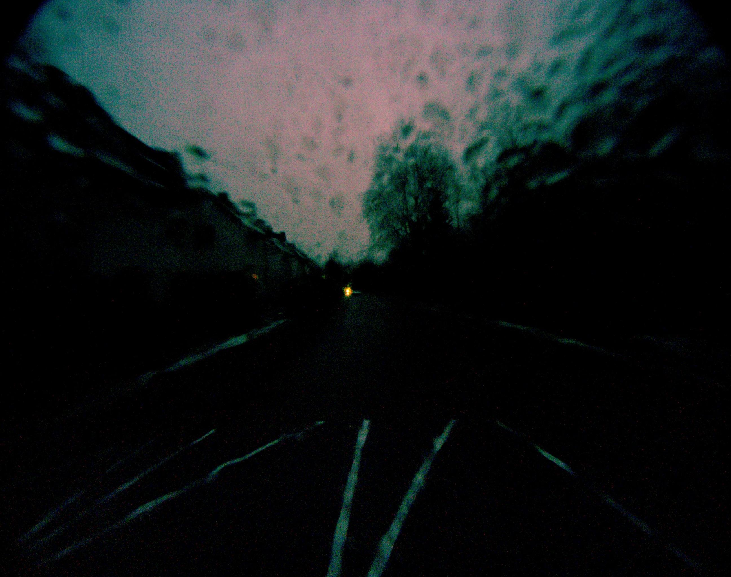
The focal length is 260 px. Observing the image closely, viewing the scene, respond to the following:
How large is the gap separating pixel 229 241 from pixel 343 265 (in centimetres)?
3676

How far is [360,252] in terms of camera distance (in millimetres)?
36828

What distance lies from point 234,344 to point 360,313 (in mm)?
10337

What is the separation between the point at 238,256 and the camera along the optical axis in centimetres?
1505

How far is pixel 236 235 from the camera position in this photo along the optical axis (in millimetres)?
14983

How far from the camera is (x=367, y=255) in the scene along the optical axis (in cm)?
3692

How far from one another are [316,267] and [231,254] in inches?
830

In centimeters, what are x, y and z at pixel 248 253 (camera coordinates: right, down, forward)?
(-708, -227, 1530)

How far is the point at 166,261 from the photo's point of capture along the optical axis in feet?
29.1

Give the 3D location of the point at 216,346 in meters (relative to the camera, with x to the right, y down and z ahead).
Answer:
(-4.09, 1.51, 7.00)

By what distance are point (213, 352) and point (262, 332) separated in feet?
8.94

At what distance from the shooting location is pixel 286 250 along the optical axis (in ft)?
77.4

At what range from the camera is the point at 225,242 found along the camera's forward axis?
15.0 meters

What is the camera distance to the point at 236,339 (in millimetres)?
7921

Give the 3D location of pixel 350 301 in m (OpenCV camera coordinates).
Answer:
(-2.12, 1.31, 33.51)

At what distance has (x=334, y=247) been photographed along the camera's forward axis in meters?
51.3

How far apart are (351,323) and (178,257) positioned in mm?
10110
